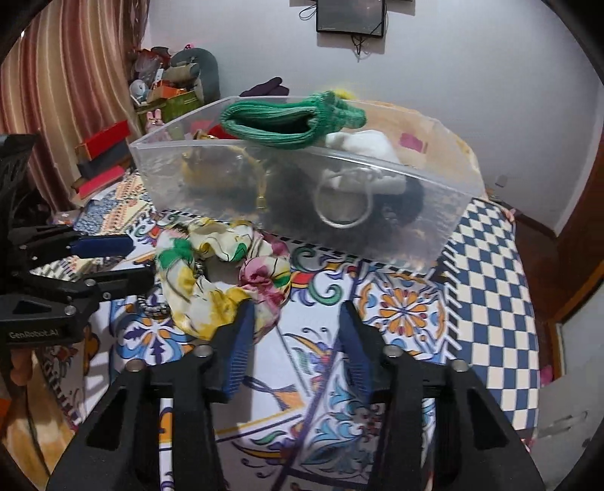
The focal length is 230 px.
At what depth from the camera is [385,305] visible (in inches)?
5.21

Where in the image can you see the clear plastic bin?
(302, 196)

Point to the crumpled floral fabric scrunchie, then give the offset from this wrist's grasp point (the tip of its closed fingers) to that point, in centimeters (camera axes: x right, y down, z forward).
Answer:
(223, 279), offset (-4.8, -1.7, 1.8)

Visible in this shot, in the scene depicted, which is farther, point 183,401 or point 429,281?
point 429,281

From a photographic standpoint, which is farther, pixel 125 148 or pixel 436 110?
pixel 436 110

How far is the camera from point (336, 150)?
0.11 meters

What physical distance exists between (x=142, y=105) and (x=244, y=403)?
6.114ft

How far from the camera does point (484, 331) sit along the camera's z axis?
0.11 m

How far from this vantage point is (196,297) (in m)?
0.11

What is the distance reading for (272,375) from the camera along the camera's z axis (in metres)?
0.10

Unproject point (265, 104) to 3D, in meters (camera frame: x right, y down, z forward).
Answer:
(-0.016, -0.077, 0.105)

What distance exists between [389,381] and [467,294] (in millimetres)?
114

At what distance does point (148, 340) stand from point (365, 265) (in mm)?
151

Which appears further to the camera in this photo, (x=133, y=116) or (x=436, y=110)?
(x=133, y=116)

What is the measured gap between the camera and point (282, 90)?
825 mm

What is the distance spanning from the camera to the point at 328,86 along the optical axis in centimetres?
122.6

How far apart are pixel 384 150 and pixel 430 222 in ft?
0.16

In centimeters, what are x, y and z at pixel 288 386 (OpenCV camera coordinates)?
(-0.3, 6.7, 10.1)

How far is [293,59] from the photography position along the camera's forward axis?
1143 millimetres
